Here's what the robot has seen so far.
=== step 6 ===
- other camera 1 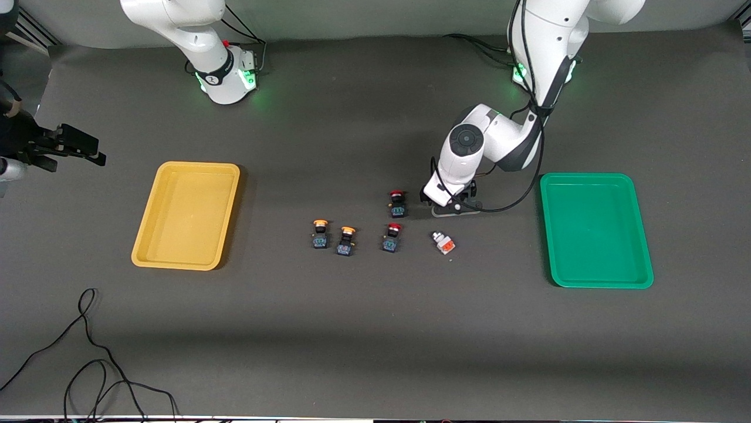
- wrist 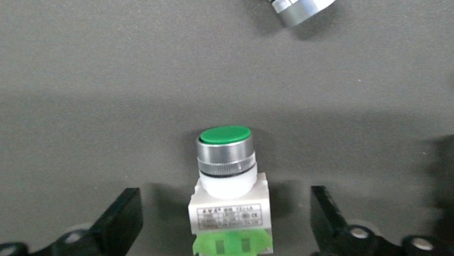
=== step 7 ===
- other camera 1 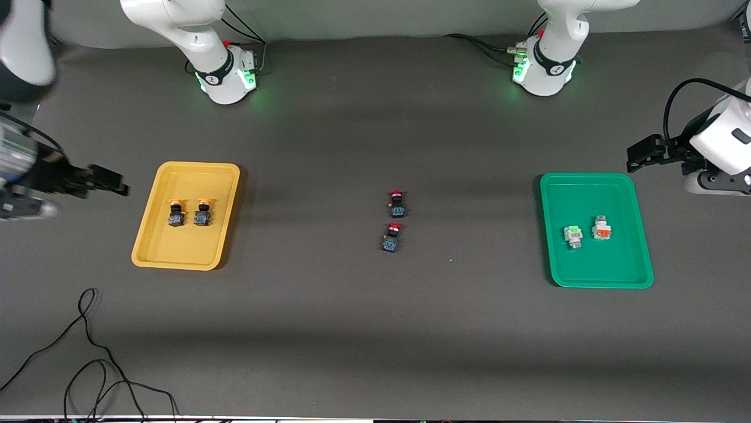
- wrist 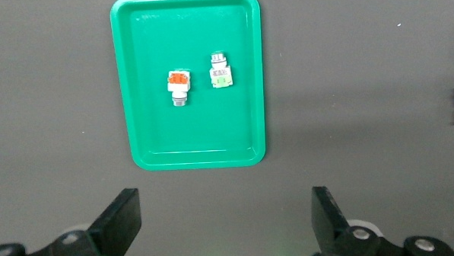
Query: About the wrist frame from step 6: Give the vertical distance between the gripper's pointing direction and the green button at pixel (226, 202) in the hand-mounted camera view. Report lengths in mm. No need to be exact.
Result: up by 17
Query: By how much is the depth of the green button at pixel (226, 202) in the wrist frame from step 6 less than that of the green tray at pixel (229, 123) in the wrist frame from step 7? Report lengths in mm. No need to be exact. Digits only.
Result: 457
